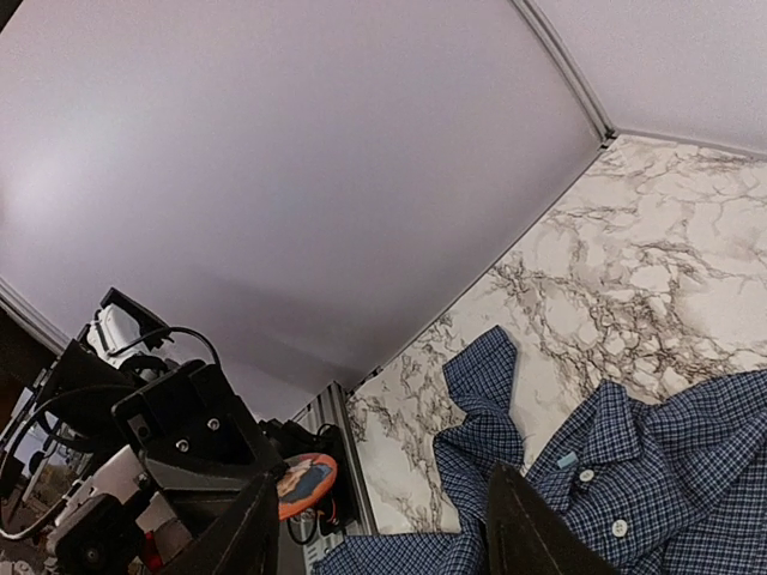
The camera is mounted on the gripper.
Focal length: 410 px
Which way along the left-right axis of the frame is the hand from the cloth seen at column 659, row 485?
A: left B: right
Answer: A
From the camera's viewpoint, is the white button seen at column 618, row 527 to the left of the gripper?
A: No B: Yes
Answer: A
